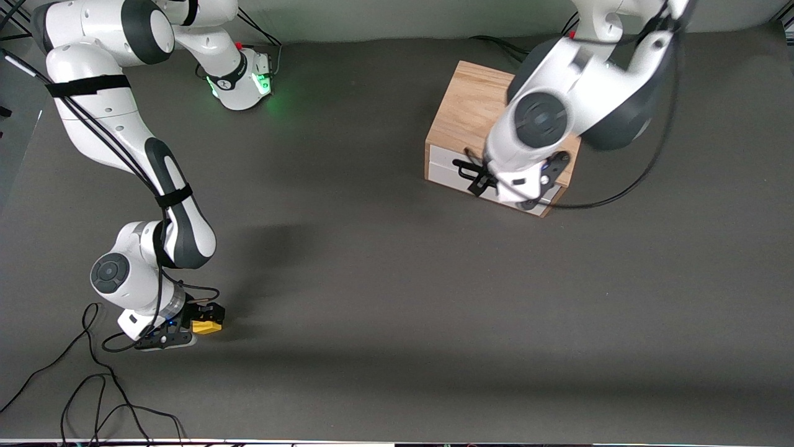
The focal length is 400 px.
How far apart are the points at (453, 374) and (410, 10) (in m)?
1.064
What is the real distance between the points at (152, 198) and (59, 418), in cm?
58.7
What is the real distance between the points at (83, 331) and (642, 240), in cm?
147.4
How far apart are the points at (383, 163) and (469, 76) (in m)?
0.338
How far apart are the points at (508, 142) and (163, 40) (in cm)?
62.0
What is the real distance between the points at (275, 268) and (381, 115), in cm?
54.3
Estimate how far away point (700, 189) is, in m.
1.106
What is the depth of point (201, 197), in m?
1.168
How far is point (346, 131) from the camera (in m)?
1.219
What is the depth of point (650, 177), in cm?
112.6
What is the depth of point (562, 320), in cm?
100.2
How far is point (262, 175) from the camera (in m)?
1.181
